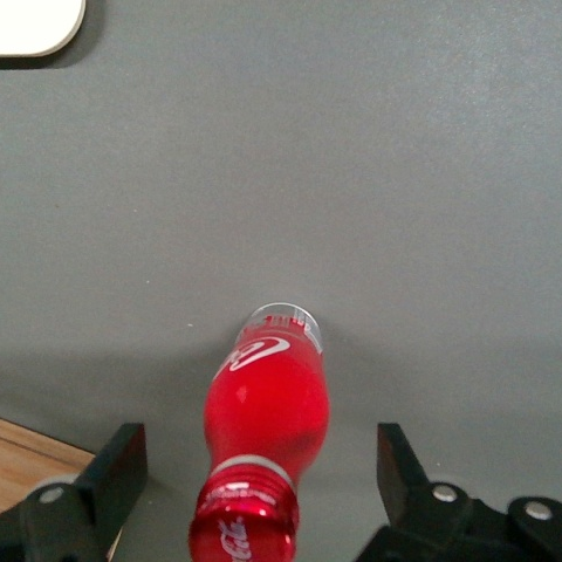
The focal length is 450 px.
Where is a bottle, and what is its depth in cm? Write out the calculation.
Location: (267, 401)
Edges: (205, 428), (320, 442)
Size in pixels = sqrt((320 - 205)^2 + (442 - 428)^2) = 116 px
Physical size ≈ 4.5 cm
Depth = focal length * physical size / size in pixels = 450 * 4.5 / 116 = 17.5 cm
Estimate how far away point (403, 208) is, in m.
0.283
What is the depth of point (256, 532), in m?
0.119
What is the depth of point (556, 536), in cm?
8.4
